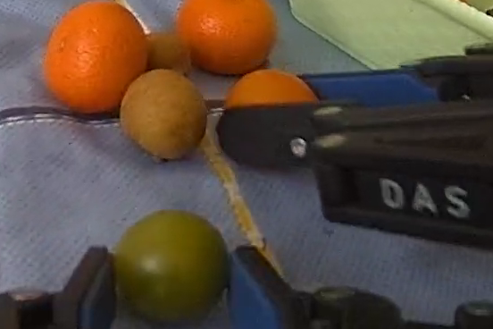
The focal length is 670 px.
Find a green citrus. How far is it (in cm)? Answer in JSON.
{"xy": [171, 265], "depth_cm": 14.5}
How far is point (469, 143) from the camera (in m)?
0.128
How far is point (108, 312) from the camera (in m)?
0.135
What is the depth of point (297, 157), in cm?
18.3
